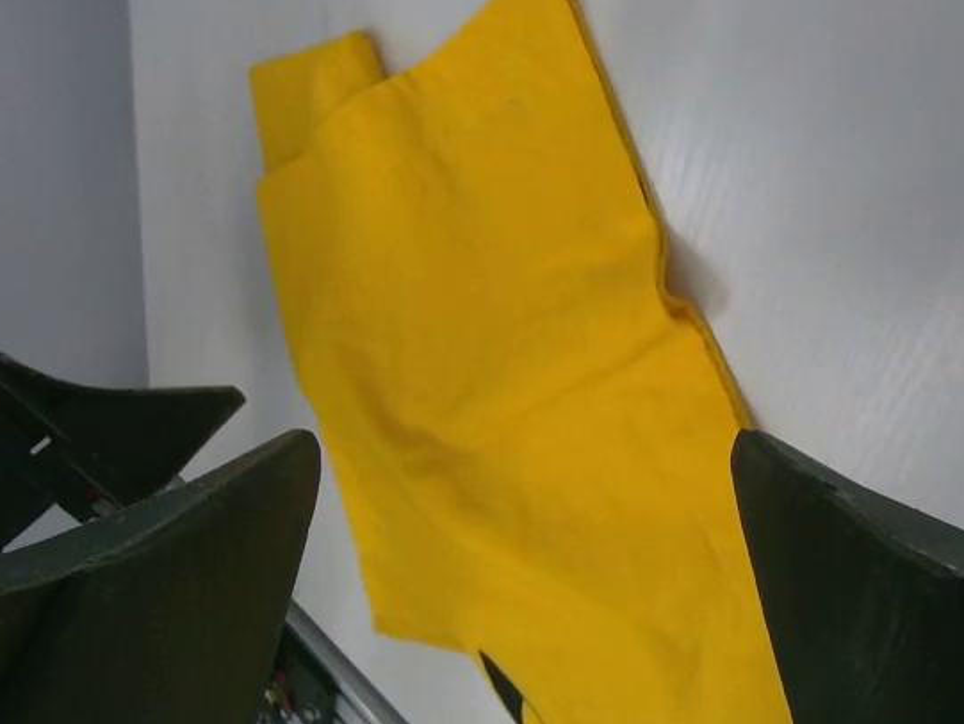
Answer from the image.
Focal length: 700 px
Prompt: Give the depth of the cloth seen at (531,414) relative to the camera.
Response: 13.6 in.

